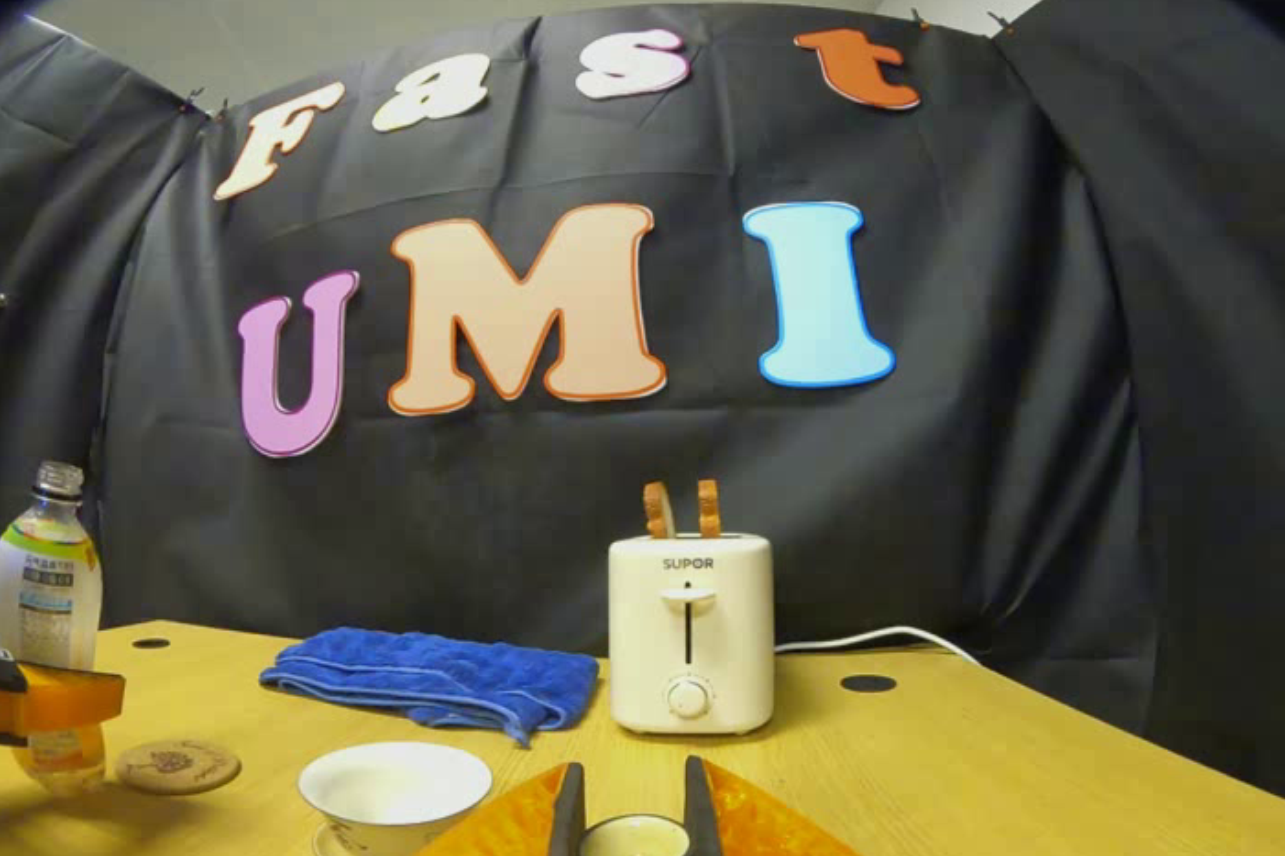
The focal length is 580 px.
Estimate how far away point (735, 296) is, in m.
0.801
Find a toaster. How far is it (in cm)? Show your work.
Position in the image: (688, 629)
Opposite edges: (609, 634), (772, 634)
Size in pixels = 772 - 609 = 163 px
Real size ≈ 13.5 cm
Depth = focal length × real size / size in pixels = 580 × 13.5 / 163 = 48.0 cm
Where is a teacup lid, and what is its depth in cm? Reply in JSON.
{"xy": [635, 853], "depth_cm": 11.3}
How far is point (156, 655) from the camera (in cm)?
57.1
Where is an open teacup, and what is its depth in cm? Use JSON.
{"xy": [395, 798], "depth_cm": 25.1}
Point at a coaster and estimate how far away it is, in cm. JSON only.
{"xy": [176, 765], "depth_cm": 28.6}
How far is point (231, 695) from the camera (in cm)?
47.5
